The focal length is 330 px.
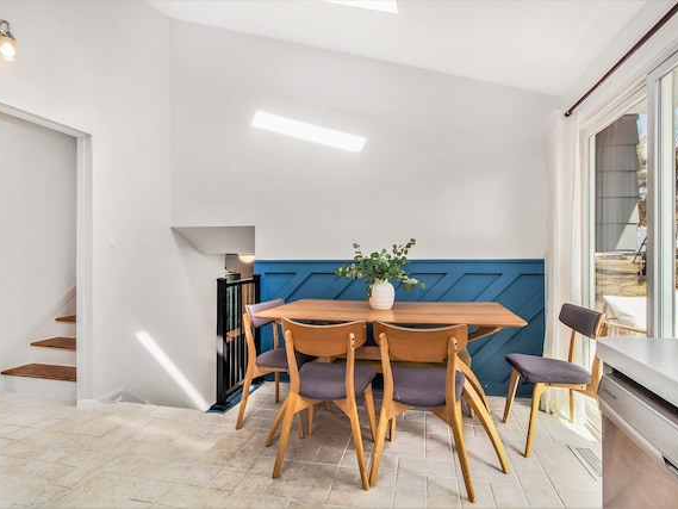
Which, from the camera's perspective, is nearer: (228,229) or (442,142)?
(442,142)

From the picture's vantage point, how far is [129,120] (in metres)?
2.94

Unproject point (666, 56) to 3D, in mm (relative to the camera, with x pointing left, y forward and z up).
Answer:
(-1546, 1486, 931)

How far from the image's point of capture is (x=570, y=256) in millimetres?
2185

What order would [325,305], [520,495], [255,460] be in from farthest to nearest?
[325,305]
[255,460]
[520,495]

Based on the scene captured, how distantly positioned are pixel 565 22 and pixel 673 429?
2.15 m

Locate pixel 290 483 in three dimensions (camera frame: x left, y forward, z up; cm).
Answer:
(24, 167, -116)

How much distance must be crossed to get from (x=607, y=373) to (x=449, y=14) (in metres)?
2.18

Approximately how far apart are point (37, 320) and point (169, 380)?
132cm

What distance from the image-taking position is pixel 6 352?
2.96 m

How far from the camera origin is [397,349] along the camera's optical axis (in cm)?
159

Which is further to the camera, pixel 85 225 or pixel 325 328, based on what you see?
pixel 85 225

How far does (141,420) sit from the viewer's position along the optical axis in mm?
2377

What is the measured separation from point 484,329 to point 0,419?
343 cm

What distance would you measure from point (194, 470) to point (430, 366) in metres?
1.50

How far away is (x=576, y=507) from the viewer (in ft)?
4.70

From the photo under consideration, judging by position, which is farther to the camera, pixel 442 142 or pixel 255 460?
pixel 442 142

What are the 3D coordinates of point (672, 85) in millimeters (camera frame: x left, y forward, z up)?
(-1627, 1535, 823)

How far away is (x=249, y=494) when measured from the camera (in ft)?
5.27

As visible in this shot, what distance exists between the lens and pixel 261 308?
2.39 meters

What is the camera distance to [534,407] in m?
1.76

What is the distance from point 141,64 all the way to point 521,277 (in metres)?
3.83

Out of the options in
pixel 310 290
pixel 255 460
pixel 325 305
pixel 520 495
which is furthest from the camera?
pixel 310 290
